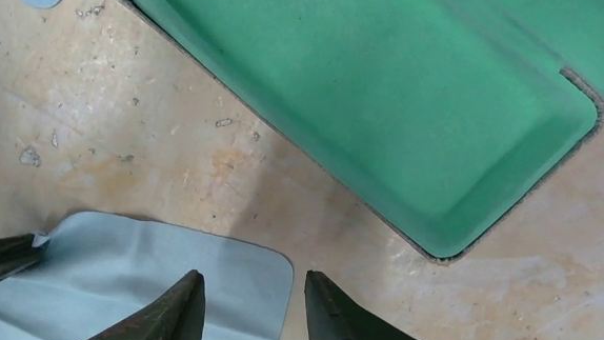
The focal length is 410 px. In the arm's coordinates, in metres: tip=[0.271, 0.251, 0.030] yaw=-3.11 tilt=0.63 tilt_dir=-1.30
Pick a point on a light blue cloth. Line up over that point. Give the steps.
Light blue cloth: at (106, 265)
Spot straight below the gripper: (264, 261)
Error right in the picture ≈ -0.070 m
Error up in the picture ≈ -0.008 m
Picture right, in the arm's axes = (cos(yaw), sin(yaw)) = (cos(-3.11), sin(-3.11)) = (-1.000, -0.032)
Picture up, in the arm's axes = (-sin(yaw), cos(yaw)) = (0.032, -1.000)
Move = error right · picture right + error up · picture up = -0.070 · (-1.000, -0.032) + (-0.008) · (0.032, -1.000) = (0.070, 0.010) m
Goal = tip + move = (0.271, 0.251) + (0.070, 0.010) = (0.341, 0.261) m
Distance to move = √(0.070² + 0.010²) = 0.071 m
Lined up before moving (within 0.02 m)? 0.071 ≥ 0.02, so no
